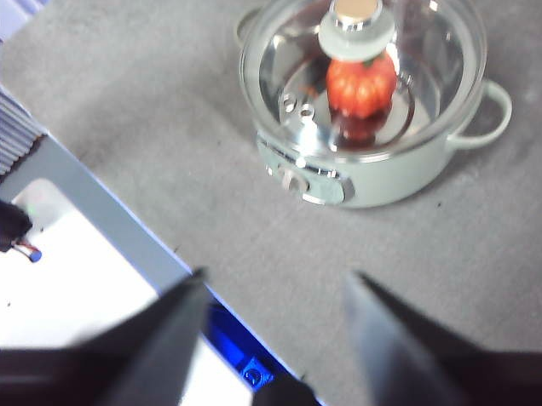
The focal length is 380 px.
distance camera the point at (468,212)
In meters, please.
Around 0.441 m.
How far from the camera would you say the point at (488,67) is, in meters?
0.501 m from the camera.
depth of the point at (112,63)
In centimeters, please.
The point at (112,63) sits about 63.9 cm away.
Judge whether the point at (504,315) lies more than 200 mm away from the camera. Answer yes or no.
Yes
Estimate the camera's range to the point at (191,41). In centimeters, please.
It's roughly 62.3 cm from the lens.
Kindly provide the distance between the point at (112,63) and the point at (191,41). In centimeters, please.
13.6 cm
